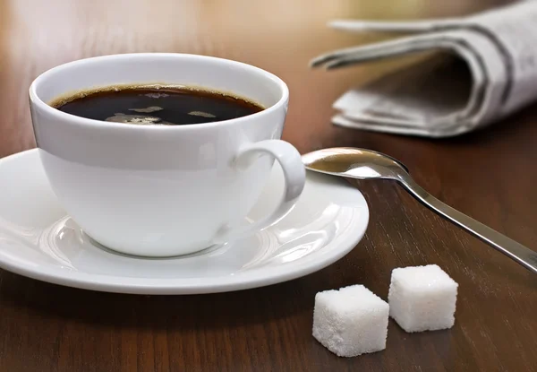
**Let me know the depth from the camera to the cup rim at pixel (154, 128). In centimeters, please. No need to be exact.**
about 33 centimeters

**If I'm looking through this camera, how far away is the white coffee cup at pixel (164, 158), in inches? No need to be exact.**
about 13 inches

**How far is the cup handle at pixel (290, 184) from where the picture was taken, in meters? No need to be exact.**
about 0.34 meters

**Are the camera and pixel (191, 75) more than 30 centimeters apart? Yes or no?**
yes

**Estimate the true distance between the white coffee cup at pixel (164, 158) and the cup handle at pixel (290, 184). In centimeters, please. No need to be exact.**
about 4 centimeters

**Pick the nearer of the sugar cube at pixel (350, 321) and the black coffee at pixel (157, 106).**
the sugar cube

